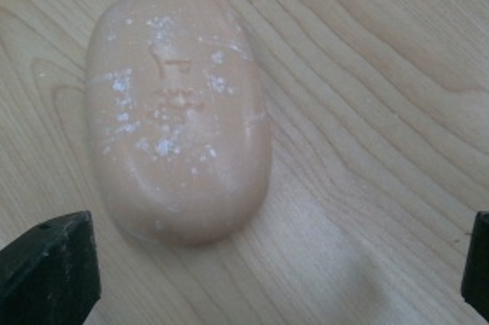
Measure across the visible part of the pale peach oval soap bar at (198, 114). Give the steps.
True span ~ 5.4 cm
Opposite edges: (90, 130), (262, 106)
Span in pixels = sqrt((262 - 90)**2 + (130 - 106)**2) = 174 px
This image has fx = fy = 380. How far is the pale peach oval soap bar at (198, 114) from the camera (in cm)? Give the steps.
Distance from the camera = focal length * true span / span in pixels = 380 * 5.4 / 174 = 11.8 cm
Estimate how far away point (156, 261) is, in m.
0.127
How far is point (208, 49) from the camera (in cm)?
11.8
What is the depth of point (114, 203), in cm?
11.3
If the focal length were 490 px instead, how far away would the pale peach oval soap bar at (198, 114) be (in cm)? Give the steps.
Distance from the camera = focal length * true span / span in pixels = 490 * 5.4 / 174 = 15.2 cm
